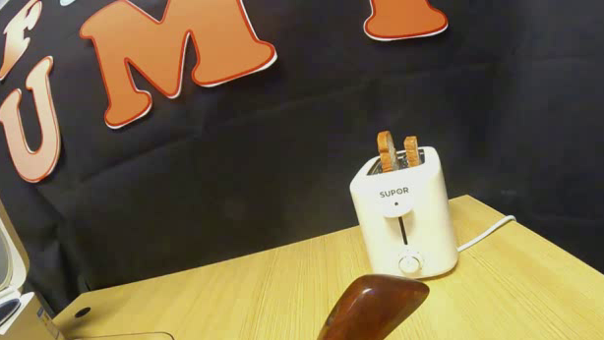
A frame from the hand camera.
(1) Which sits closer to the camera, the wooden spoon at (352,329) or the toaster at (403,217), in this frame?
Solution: wooden spoon
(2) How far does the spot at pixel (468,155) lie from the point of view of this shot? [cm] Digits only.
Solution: 56.1
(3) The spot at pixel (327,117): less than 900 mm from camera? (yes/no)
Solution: Yes
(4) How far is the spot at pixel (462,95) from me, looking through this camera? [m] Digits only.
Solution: 0.519
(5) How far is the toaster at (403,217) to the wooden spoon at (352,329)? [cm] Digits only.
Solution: 28.5
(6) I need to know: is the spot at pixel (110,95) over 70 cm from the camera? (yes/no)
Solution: No
